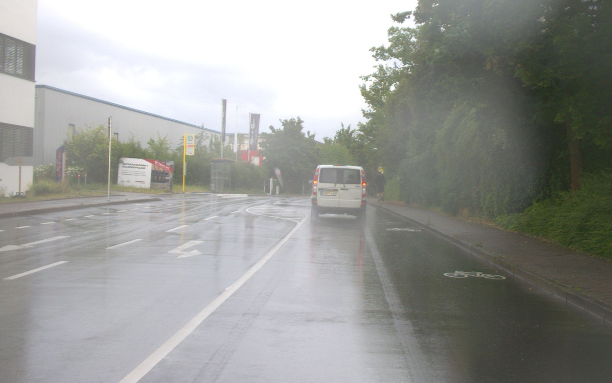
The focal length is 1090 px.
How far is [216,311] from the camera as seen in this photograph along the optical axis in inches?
484

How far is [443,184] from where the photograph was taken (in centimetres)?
4745

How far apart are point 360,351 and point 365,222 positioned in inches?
975

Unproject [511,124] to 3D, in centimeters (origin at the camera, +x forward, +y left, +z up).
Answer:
(2634, -501, 150)

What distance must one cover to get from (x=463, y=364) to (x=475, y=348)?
965 mm

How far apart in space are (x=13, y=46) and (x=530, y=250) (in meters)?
30.1

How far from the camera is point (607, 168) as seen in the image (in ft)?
90.4

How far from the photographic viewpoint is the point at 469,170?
38.7 meters

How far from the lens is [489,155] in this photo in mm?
31812

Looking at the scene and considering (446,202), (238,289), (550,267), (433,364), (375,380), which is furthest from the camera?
(446,202)

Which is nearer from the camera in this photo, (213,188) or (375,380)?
(375,380)

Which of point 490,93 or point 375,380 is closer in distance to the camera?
point 375,380

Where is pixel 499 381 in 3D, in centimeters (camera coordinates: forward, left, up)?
(856, -153, -150)

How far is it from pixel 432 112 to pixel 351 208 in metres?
16.1

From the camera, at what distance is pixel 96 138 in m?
63.2

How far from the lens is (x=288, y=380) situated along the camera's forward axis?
8295 mm

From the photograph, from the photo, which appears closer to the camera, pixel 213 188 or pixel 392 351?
pixel 392 351

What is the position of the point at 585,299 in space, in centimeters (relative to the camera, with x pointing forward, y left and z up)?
(1407, -362, -143)

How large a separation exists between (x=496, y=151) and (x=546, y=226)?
4.68 meters

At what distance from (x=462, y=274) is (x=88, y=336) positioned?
974 centimetres

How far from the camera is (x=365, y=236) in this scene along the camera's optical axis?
35.6 meters

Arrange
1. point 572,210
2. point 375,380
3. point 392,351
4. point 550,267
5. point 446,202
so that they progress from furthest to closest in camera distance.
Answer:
point 446,202
point 572,210
point 550,267
point 392,351
point 375,380

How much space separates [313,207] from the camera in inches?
1408
